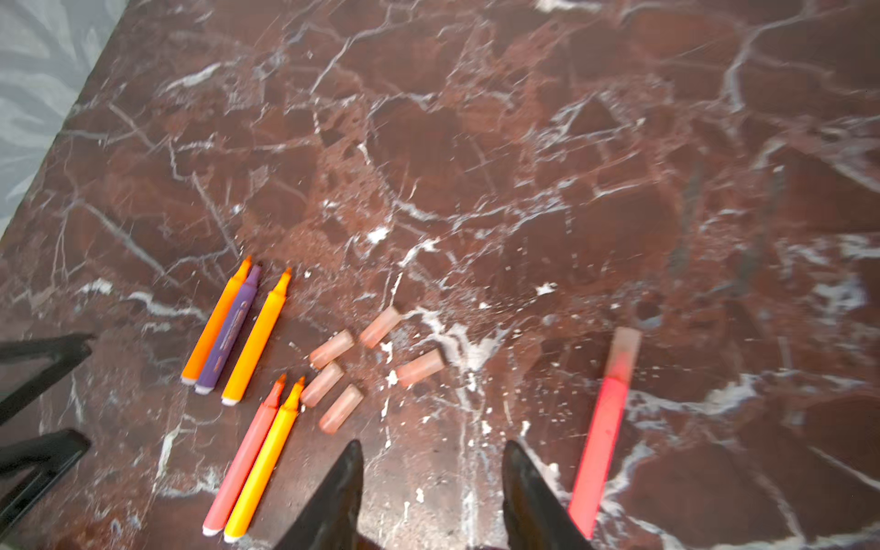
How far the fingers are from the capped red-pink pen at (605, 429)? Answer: 16.9 cm
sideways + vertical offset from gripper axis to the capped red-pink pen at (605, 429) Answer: 12.0 cm right, 9.0 cm down
